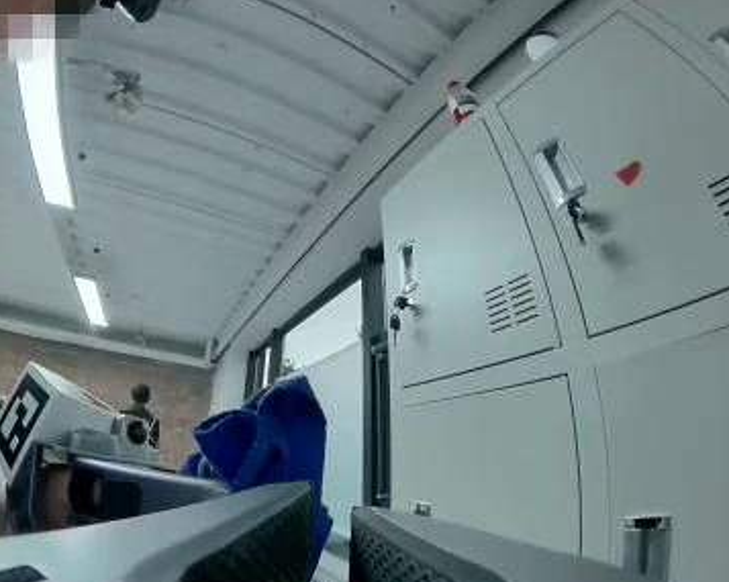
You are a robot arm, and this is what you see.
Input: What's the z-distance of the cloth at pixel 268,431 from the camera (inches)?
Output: That's 4.7 in.
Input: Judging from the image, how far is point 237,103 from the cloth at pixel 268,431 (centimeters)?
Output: ~180.0 cm
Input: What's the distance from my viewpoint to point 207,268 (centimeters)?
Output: 265.4 cm or so.
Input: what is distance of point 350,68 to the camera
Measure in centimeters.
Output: 136.7 cm, roughly.
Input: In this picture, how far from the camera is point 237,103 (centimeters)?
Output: I'd estimate 145.0 cm.
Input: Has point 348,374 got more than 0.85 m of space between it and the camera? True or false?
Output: True
